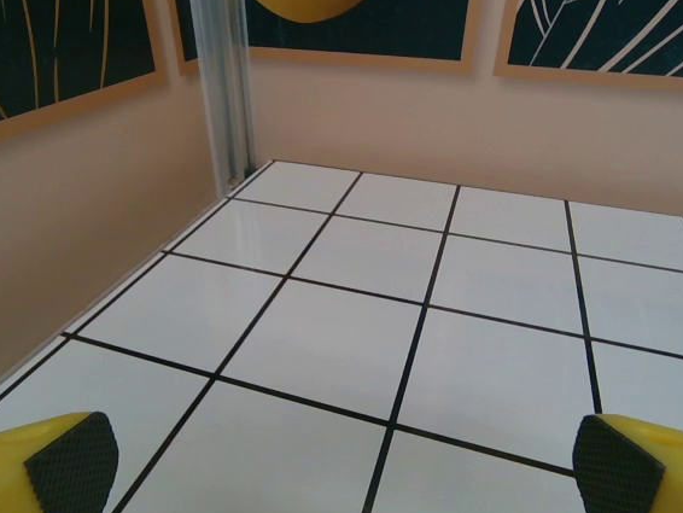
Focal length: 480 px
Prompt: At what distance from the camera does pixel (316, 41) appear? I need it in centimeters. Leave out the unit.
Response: 46.9

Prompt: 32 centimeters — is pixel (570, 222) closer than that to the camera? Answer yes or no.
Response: No

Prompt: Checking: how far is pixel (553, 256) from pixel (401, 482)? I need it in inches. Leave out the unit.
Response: 9.1

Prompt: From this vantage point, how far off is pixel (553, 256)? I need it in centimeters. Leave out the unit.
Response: 36.9

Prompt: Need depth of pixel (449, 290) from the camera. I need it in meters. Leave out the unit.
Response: 0.333

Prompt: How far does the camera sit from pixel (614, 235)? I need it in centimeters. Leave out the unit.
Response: 39.7

